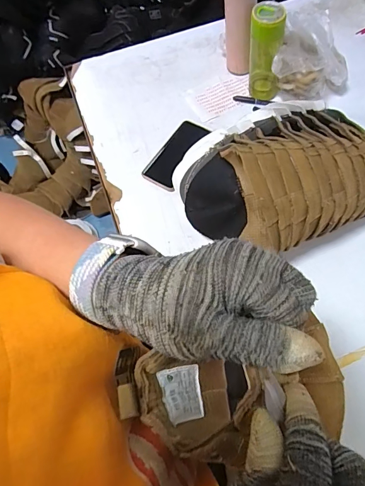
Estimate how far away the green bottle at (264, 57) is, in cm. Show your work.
Edges: (270, 1), (261, 101)
Physical span: about 20.3 cm
Span in the image = sqrt((270 - 261)^2 + (101 - 1)^2) = 100 px
Focal length: about 360 px
Distance = focal length * physical span / span in the image = 360 * 20.3 / 100 = 73.1 cm
